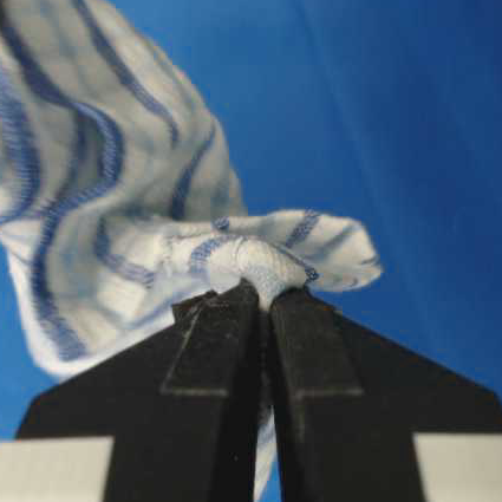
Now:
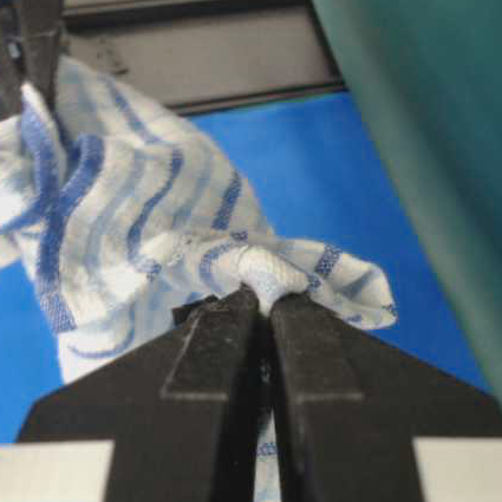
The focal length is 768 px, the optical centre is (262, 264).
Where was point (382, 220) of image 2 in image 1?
out of view
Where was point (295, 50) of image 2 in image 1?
out of view
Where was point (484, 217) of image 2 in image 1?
out of view
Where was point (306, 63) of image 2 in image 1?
out of view
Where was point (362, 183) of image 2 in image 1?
out of view
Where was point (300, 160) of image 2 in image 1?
out of view
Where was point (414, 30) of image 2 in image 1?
out of view
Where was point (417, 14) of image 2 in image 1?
out of view
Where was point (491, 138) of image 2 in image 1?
out of view
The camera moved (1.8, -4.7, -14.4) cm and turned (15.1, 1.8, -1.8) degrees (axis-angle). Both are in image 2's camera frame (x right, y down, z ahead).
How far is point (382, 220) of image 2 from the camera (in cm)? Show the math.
In image 1: out of view, so can't triangulate
Depth by eye ≈ 67.7 cm
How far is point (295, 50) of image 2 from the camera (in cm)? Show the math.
In image 1: out of view, so can't triangulate
Depth by eye ≈ 77.5 cm
